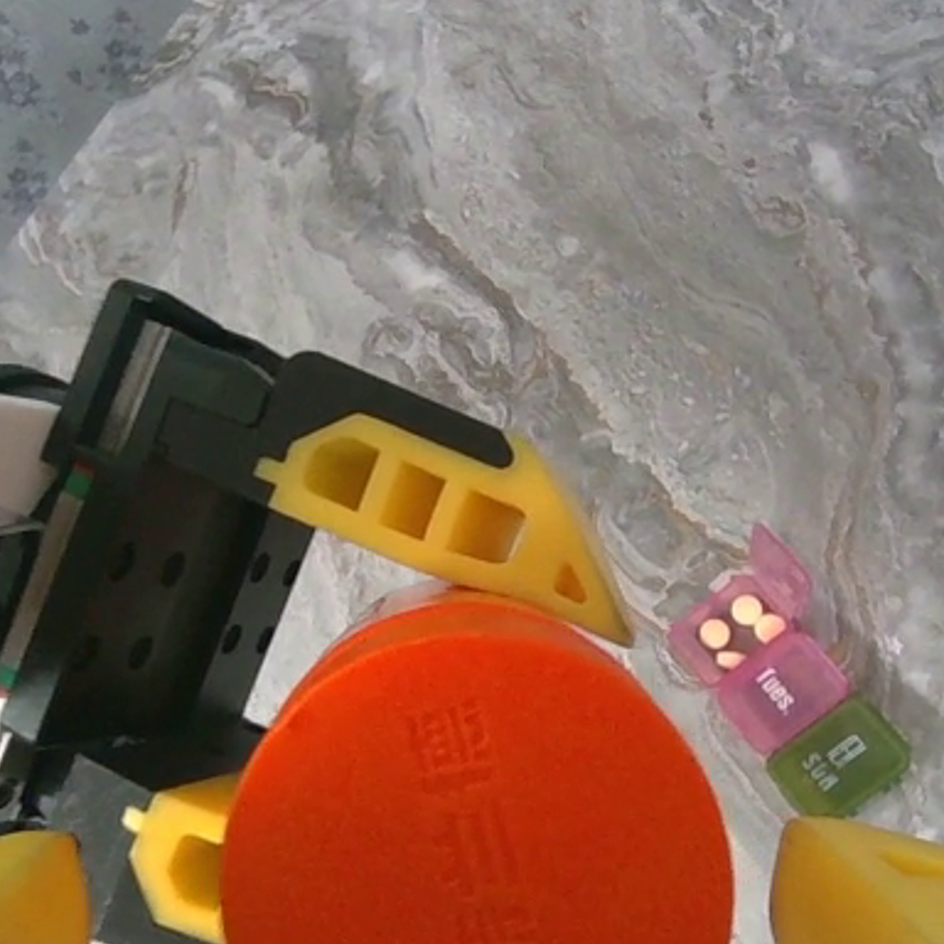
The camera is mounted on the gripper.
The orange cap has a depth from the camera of 8.8 cm.
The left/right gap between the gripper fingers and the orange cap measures 0.4 cm right.
